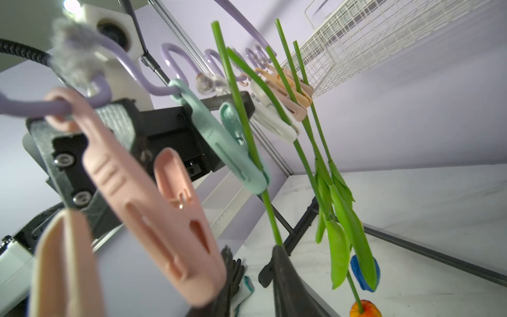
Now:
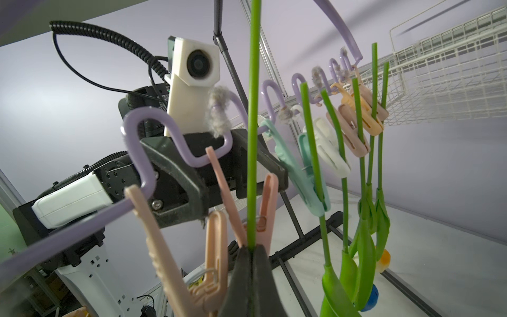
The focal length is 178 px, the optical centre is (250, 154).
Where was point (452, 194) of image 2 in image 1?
[402, 139]
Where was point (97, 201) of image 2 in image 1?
[18, 280]
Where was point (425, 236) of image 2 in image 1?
[395, 185]
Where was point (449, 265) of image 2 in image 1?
[422, 202]
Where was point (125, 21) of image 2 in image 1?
[38, 68]
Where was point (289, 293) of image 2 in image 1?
hidden
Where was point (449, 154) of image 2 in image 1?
[388, 105]
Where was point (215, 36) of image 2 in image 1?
[142, 54]
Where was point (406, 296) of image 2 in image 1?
[398, 246]
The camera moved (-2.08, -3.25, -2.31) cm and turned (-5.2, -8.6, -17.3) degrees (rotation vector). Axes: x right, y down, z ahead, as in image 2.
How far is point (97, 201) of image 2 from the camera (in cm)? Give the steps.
Match in image 1: (18, 280)
Lens distortion: small, but non-square pixels can throw off triangulation
Estimated depth ~ 27.4 cm
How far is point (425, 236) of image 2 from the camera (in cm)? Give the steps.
Match in image 1: (395, 185)
Lens distortion: small, but non-square pixels can throw off triangulation
Estimated depth ~ 42.3 cm
